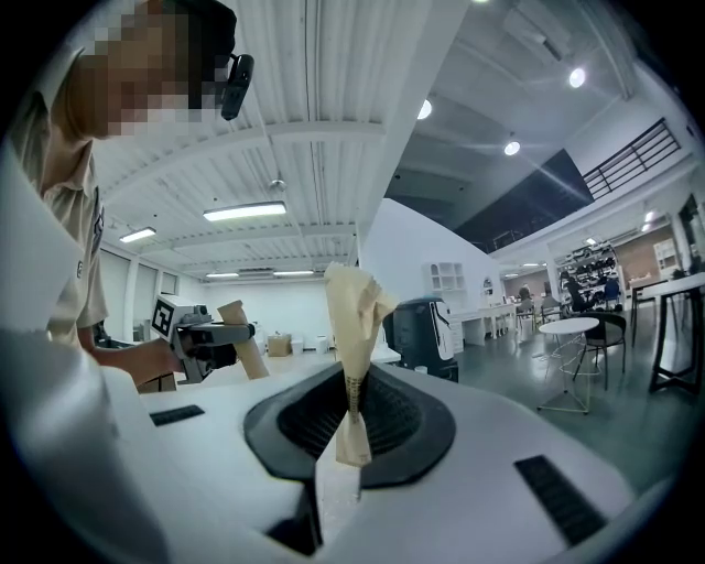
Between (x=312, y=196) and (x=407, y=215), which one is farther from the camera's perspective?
(x=407, y=215)

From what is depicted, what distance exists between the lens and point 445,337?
1.953 m

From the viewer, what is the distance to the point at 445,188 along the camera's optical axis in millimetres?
6592

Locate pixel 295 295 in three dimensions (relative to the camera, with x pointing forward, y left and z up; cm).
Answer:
(575.3, 212.3, -58.1)

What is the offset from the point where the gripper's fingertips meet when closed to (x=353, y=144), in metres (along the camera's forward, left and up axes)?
(1.343, 0.013, 1.454)

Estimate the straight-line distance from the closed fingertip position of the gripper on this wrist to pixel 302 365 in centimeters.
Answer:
459.6

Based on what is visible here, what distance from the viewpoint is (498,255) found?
219.25 inches

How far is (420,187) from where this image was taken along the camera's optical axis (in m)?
6.599

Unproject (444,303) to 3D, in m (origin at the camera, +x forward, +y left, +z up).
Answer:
(2.114, -1.231, -0.329)

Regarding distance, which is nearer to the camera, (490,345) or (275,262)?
(490,345)

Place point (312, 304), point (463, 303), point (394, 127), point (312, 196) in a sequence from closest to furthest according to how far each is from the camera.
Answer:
1. point (394, 127)
2. point (312, 196)
3. point (463, 303)
4. point (312, 304)

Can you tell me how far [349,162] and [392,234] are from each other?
2169 millimetres

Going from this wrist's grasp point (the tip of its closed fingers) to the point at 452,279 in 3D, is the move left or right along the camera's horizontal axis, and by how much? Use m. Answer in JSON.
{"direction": "right", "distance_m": 2.230}

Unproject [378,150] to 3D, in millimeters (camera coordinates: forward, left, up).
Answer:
(1359, -226, 1247)

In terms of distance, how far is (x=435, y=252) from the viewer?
3.735 meters

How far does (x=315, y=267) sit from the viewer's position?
485.7cm

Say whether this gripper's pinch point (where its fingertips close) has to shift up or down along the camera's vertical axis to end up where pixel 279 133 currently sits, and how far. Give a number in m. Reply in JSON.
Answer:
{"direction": "up", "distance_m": 1.287}

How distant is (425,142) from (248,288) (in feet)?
26.750

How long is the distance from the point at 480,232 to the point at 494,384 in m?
8.481

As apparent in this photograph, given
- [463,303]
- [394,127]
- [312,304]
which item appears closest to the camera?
[394,127]

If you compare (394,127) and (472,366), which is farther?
(472,366)

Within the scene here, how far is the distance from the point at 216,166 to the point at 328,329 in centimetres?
536.6

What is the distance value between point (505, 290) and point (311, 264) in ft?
29.846

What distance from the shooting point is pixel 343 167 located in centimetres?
176.4

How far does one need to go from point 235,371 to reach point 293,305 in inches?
118.99

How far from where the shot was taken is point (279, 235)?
2.898 m

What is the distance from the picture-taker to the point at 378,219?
3638 millimetres
